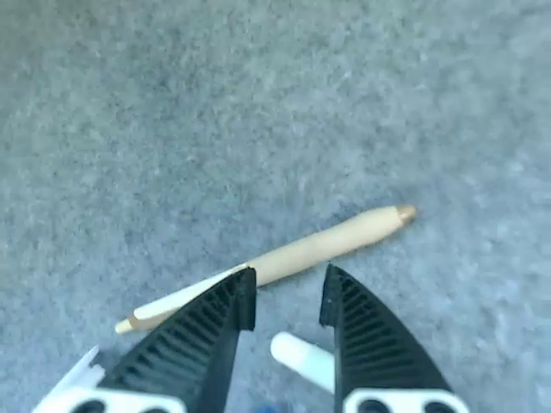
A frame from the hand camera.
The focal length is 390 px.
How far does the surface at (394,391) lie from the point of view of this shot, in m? 0.079 m
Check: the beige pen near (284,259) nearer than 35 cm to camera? yes
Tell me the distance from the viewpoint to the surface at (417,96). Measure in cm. 13.6 cm
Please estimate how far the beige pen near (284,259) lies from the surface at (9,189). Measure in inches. 6.7 in
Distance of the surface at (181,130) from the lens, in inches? 6.8 in
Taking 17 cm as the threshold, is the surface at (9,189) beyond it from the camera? yes
